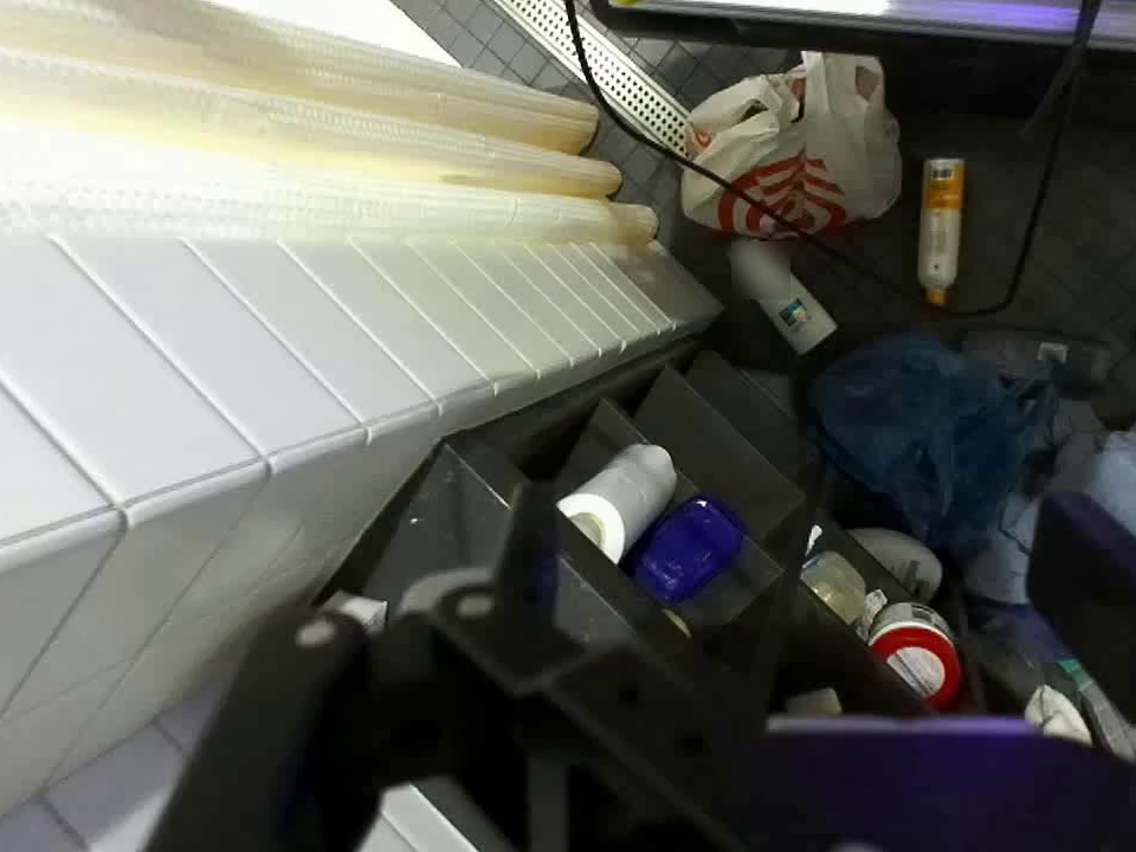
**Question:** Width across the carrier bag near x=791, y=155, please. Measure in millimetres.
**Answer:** 267 mm

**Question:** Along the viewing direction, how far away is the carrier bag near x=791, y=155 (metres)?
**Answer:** 1.132 m

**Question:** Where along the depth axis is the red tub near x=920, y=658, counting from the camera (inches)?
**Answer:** 37.5 in

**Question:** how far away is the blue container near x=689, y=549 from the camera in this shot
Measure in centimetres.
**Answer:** 82.0 cm

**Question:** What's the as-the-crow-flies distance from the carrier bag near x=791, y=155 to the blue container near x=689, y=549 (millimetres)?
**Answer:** 584 mm

